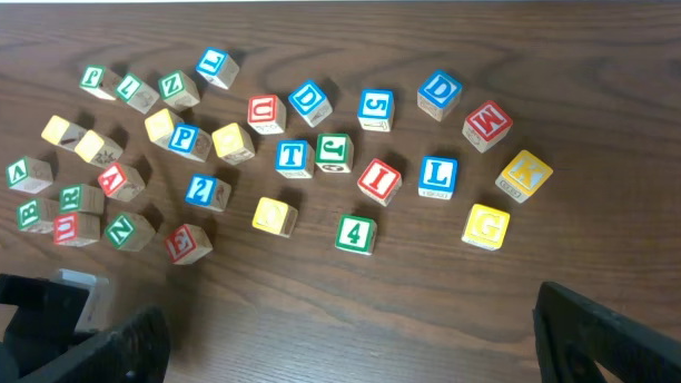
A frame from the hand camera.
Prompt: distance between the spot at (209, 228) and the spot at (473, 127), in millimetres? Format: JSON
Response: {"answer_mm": 283}

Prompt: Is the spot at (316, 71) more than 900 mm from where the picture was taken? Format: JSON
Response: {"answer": false}

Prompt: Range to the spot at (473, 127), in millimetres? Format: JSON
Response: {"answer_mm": 322}

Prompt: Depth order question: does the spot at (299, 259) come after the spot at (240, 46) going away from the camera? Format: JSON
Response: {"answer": false}

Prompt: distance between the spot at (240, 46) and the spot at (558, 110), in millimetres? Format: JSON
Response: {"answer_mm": 354}

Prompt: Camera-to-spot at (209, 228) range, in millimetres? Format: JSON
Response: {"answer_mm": 385}

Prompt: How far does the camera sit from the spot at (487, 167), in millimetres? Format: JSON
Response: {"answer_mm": 340}

